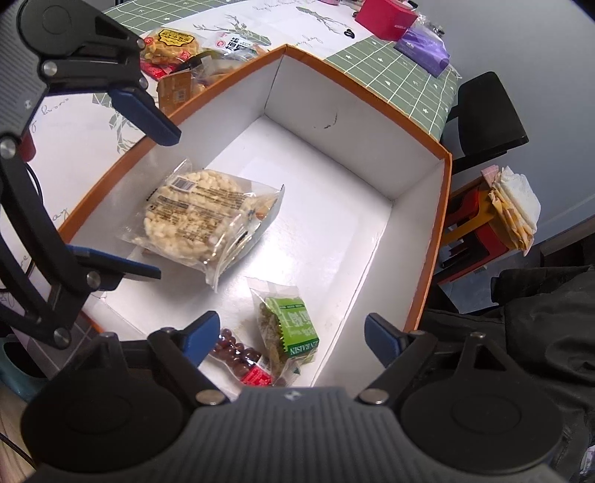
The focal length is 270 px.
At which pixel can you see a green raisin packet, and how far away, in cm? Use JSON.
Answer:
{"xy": [290, 327], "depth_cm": 20.6}

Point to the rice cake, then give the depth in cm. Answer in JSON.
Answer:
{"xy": [196, 219], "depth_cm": 18.3}

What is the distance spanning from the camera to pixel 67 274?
77mm

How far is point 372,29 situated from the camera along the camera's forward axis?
1.895ft

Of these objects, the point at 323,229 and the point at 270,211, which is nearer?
the point at 270,211

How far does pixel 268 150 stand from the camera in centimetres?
31.3

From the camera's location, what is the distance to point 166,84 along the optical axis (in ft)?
0.781

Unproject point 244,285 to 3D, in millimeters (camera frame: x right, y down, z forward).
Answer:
(-44, 32, 252)

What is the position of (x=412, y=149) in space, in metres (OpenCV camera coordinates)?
(0.129, -0.109, 0.268)

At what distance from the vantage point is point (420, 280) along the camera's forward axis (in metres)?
0.186

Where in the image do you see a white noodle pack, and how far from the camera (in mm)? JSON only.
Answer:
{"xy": [238, 46], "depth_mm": 351}

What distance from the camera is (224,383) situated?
0.215 m

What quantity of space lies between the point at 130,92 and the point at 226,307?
18.9 cm

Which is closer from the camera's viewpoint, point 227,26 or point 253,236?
point 253,236

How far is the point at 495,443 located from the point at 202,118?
24.9 cm

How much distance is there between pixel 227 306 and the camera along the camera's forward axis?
0.241 m

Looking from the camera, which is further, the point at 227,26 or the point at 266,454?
the point at 227,26

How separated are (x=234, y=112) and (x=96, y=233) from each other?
17.4cm

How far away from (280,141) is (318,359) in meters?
0.250

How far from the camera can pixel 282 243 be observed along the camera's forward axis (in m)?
0.278
